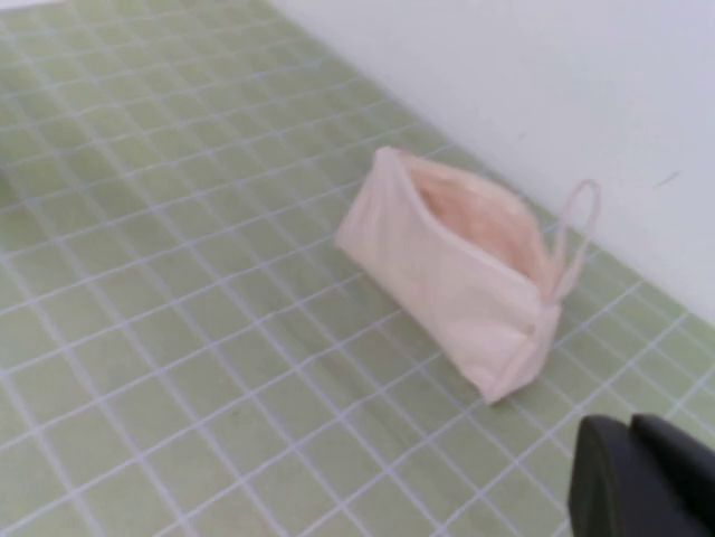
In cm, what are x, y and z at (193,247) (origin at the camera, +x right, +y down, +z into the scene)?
(-11.8, -2.2, 51.6)

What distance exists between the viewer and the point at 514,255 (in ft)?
1.61

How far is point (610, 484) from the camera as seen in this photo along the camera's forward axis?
0.09 metres

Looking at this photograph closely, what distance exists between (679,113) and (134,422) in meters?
0.48

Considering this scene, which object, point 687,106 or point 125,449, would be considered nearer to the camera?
point 125,449

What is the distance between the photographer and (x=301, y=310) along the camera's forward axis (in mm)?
503

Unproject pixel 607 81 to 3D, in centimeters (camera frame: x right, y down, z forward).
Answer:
(22.2, -16.7, 58.1)

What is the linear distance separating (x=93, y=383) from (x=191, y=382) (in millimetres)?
59

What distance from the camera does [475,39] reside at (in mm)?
655

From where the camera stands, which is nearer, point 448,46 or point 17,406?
point 17,406

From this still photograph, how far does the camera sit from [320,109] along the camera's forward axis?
693mm

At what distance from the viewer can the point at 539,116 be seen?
63.7 cm

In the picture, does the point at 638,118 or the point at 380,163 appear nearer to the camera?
the point at 380,163

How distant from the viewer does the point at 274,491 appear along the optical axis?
401 millimetres

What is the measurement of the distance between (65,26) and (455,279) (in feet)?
1.60

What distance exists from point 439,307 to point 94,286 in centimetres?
23.9

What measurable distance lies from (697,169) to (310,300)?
337mm

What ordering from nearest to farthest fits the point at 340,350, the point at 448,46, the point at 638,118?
the point at 340,350 < the point at 638,118 < the point at 448,46

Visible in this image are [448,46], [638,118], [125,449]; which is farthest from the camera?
[448,46]

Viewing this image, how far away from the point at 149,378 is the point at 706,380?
0.45m

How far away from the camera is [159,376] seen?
432 millimetres

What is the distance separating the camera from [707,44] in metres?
0.52

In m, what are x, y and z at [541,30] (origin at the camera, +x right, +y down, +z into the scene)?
(0.173, -0.219, 0.606)
